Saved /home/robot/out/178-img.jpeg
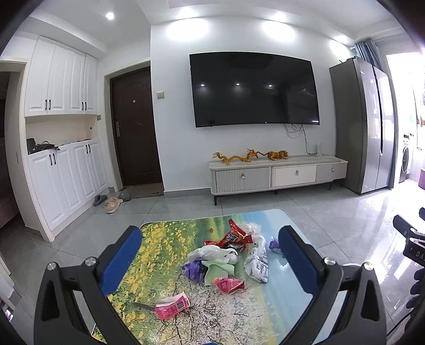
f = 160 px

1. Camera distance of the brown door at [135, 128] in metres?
The brown door at [135, 128] sits about 2.36 m away.
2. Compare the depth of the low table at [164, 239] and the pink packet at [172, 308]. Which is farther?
Probably the low table.
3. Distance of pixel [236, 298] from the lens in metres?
Maybe 0.28 m.
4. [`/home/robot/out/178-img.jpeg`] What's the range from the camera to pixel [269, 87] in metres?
Looks like 1.56 m.
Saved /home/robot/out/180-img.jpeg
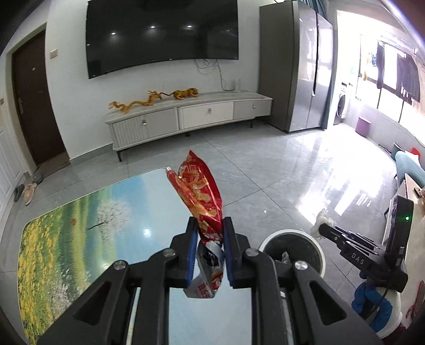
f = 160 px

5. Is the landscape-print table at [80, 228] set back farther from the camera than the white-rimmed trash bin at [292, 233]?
no
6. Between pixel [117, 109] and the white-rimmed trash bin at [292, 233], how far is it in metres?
Just about 1.66 m.
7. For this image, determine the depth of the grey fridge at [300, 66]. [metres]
I'd say 1.25 m.
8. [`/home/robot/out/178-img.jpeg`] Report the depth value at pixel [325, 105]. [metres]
It's 1.66 m away.
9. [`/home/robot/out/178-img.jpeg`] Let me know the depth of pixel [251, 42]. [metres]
Depth: 1.43 m.
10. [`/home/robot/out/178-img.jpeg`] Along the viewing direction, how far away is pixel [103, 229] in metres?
Roughly 1.37 m.
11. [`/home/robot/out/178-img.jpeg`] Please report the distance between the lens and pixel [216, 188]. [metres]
1.67 m.
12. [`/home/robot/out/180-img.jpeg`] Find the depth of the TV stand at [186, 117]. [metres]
About 1.44 m.
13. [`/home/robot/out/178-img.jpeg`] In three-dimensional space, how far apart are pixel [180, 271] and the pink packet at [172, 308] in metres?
It comes to 0.13 m.
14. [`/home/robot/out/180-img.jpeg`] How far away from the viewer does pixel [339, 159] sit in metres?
Around 1.41 m.
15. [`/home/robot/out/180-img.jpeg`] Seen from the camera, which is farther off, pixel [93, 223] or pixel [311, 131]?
Pixel [311, 131] is farther.
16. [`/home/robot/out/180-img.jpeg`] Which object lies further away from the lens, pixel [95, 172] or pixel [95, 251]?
Pixel [95, 172] is further away.
